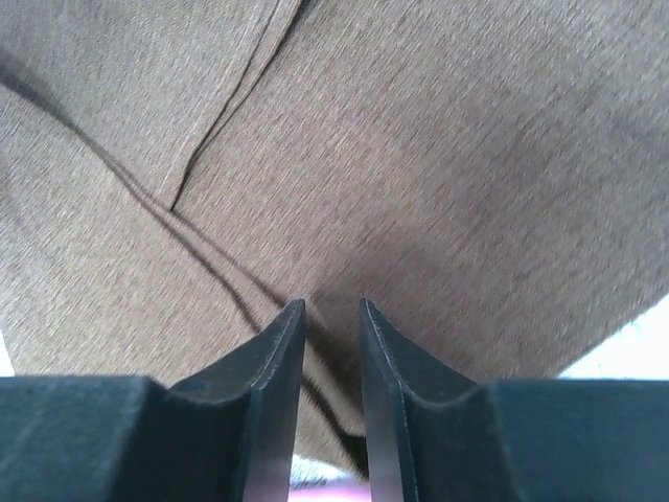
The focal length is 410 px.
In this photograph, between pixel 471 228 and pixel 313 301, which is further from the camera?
pixel 313 301

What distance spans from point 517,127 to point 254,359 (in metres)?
0.102

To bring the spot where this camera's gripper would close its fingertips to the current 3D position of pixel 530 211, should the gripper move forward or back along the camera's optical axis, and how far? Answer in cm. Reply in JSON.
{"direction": "back", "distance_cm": 2.4}

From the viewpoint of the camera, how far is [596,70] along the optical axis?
4.46 inches

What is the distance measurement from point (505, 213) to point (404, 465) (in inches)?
3.65

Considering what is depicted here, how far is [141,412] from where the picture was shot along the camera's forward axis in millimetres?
33

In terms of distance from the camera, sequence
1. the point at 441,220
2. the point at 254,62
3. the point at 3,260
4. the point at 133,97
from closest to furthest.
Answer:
1. the point at 441,220
2. the point at 254,62
3. the point at 133,97
4. the point at 3,260

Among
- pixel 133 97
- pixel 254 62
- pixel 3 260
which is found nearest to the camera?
pixel 254 62

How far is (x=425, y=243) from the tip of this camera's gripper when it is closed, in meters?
0.041

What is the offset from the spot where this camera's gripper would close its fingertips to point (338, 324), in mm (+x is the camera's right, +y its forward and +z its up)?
(3, 11, -8)

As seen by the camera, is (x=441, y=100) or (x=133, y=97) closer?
(x=441, y=100)

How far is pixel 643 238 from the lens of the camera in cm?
11.4

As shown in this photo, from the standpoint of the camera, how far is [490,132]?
0.418ft

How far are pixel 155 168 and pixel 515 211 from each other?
15.7 cm

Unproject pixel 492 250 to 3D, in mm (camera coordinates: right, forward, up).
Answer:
(51, 132, 2)

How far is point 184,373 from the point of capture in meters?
0.200

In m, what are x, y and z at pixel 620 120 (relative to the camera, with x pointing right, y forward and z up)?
(0.079, 0.113, 0.037)

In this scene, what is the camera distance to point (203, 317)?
0.191 metres

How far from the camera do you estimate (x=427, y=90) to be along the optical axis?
0.134m

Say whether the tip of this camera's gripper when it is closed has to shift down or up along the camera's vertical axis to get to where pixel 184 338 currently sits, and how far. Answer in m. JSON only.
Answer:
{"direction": "down", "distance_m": 0.021}

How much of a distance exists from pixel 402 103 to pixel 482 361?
9.1 cm

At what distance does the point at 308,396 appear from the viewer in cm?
16.4

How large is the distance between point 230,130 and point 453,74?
0.092m

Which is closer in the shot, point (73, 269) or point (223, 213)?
point (223, 213)

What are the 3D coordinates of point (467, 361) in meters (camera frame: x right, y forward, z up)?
(0.045, 0.140, -0.036)

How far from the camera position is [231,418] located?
0.164 feet

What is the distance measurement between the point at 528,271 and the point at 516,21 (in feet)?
0.246
